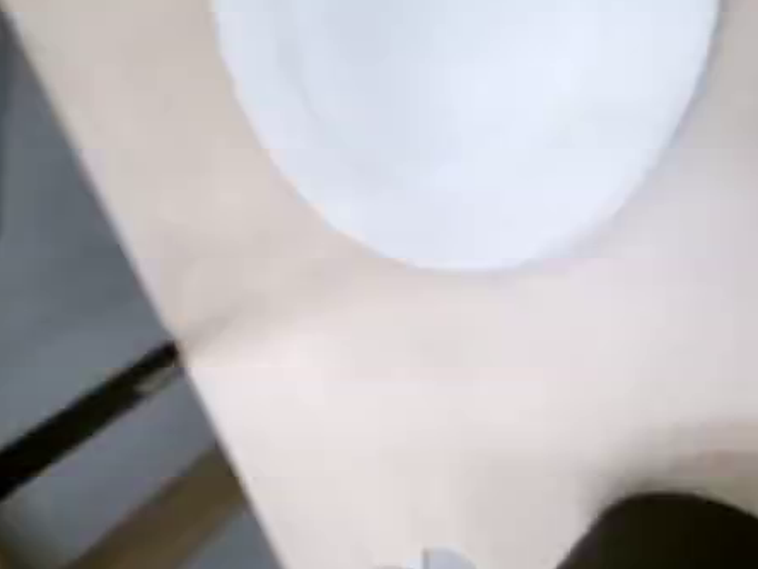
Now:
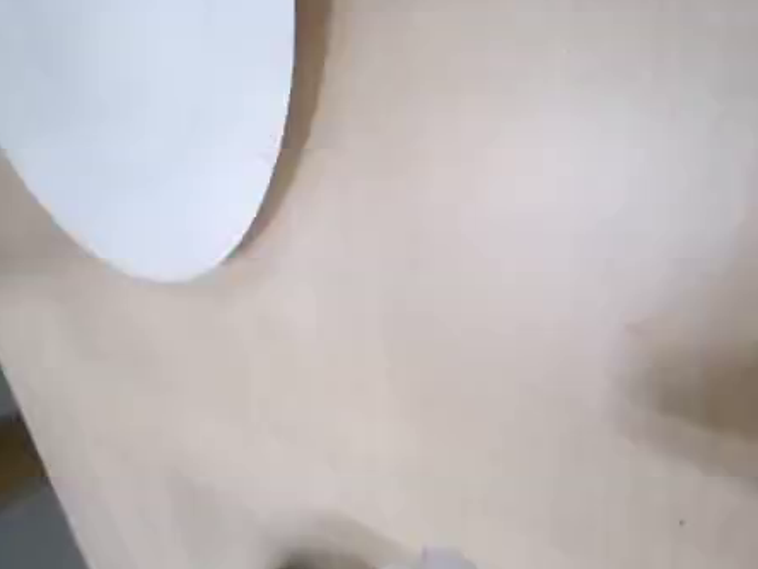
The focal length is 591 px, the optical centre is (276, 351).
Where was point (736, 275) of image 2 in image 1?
out of view
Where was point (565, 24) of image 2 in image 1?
out of view
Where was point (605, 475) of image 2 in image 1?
out of view
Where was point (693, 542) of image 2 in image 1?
out of view
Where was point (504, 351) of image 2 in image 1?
out of view
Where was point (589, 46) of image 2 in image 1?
out of view
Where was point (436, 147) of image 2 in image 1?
out of view
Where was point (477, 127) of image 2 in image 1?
out of view
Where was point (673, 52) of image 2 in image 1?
out of view
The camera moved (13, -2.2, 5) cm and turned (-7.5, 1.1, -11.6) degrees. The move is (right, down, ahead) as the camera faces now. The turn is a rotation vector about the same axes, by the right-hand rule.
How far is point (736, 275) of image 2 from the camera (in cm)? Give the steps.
Same point in image 1: out of view, so can't triangulate
Depth by eye ~ 8.0 cm
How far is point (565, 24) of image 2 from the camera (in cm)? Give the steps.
Same point in image 1: out of view, so can't triangulate
Depth by eye ~ 8.0 cm
